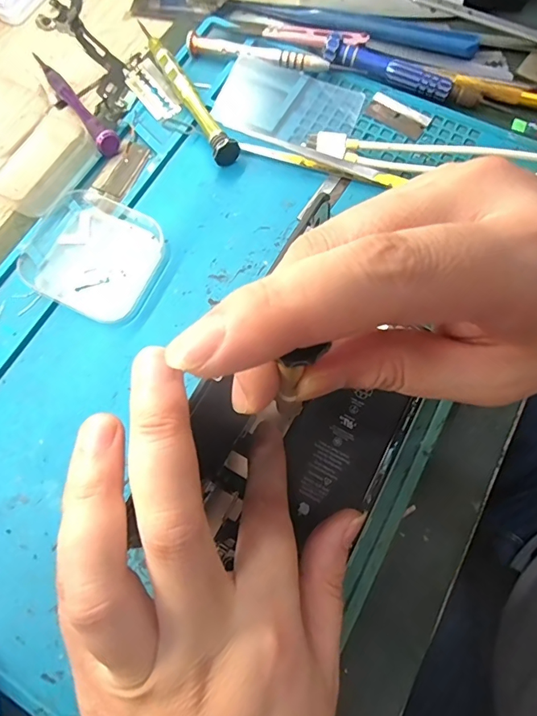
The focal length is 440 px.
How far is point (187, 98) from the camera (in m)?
0.264
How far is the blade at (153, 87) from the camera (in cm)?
27.8
